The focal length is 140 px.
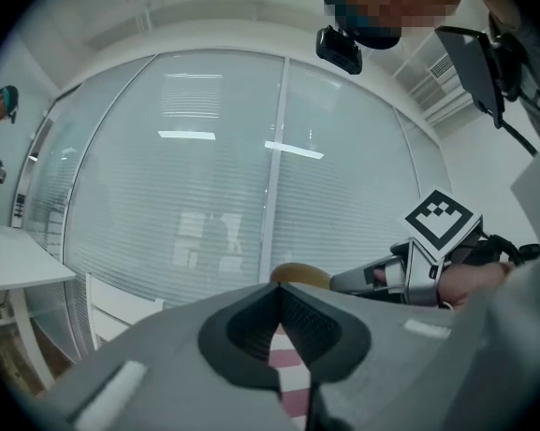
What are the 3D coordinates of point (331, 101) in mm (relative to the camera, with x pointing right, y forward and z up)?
(377, 683, 711)

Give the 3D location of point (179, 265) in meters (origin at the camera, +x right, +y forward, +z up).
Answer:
(-0.319, 0.437, -0.178)

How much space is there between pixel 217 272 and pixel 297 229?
0.326 m

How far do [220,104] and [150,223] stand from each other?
2.004 ft

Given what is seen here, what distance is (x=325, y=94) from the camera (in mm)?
685

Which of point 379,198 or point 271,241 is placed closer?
point 271,241

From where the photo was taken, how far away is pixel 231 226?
0.489 meters

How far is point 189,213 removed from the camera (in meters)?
0.469

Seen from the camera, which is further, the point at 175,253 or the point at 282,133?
the point at 282,133

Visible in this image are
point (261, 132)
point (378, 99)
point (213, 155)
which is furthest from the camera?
point (378, 99)

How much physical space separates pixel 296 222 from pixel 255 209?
160mm

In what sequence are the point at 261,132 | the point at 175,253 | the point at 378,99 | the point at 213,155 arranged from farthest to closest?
the point at 378,99 → the point at 261,132 → the point at 213,155 → the point at 175,253

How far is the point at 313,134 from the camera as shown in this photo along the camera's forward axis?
61.1 centimetres

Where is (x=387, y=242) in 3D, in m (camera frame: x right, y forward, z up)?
(0.603, 0.588, -0.144)

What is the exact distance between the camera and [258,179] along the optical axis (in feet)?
1.735

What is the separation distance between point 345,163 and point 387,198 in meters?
0.321

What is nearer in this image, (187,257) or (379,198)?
(187,257)

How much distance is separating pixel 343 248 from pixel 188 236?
60.7 cm

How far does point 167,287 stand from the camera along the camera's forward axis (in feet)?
1.366

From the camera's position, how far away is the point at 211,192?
19.43 inches

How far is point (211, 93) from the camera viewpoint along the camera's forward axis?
1.826 feet

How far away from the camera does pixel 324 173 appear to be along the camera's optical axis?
58.4 cm

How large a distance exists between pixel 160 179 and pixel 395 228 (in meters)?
1.137
